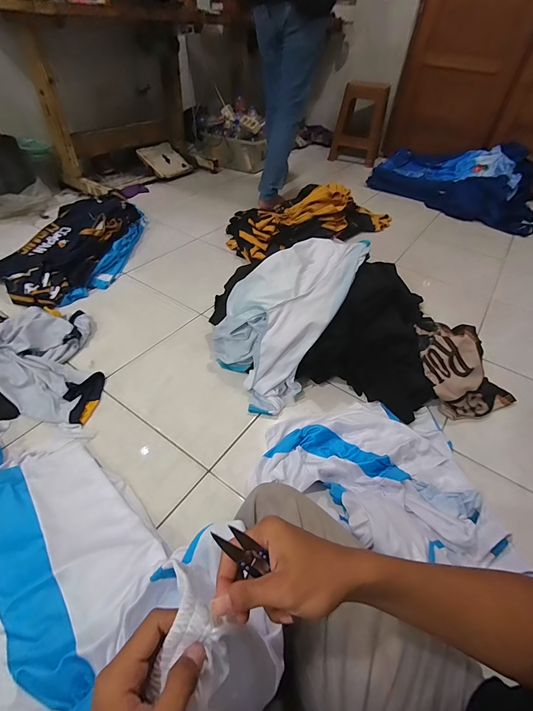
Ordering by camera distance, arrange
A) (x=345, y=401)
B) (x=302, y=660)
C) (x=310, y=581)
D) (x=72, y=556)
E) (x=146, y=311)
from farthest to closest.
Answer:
(x=146, y=311) > (x=345, y=401) > (x=72, y=556) > (x=302, y=660) > (x=310, y=581)

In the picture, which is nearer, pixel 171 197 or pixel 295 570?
pixel 295 570

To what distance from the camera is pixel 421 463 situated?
2.384 ft

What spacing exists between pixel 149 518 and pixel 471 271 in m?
1.496

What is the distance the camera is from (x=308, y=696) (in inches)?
15.45

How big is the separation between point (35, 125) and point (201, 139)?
3.057 feet

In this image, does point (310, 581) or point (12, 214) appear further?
point (12, 214)

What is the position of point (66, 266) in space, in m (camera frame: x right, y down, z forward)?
(-0.671, -0.298, 1.103)

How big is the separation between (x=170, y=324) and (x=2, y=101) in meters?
1.289

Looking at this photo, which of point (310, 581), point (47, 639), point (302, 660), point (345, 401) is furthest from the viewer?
point (345, 401)

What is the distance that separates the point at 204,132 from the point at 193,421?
1.992 meters

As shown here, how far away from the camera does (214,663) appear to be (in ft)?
0.874

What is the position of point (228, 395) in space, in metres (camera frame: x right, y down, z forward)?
(-0.102, 0.106, 0.869)

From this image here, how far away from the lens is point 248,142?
6.650ft

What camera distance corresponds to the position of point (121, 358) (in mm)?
936

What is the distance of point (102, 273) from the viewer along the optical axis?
1.177 metres

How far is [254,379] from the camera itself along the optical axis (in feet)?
2.798

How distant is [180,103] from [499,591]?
2.457 m

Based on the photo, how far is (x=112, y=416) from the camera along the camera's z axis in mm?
798

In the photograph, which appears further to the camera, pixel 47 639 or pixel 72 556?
pixel 72 556

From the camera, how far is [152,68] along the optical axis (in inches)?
69.28

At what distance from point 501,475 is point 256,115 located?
218.9 centimetres

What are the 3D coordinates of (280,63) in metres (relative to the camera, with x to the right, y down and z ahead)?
(0.058, -1.225, 1.377)
